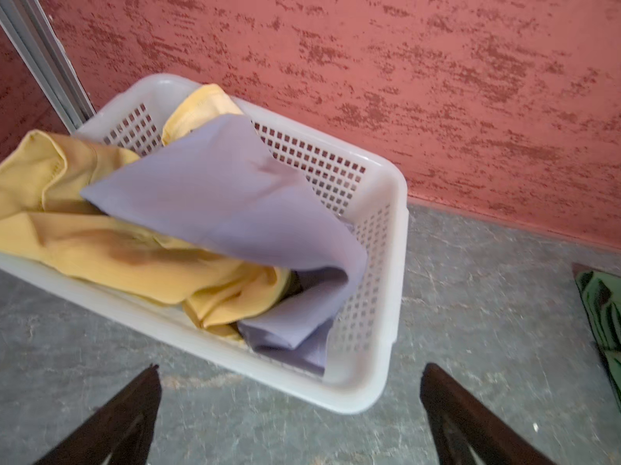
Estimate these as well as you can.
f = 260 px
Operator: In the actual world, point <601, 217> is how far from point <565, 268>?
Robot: 11 centimeters
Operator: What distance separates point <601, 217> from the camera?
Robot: 49 centimeters
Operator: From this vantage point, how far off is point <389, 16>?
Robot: 27 centimeters
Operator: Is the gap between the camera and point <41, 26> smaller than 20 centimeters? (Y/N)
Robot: N
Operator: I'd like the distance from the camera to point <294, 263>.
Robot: 18 centimeters
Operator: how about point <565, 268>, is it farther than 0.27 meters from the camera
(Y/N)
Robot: Y
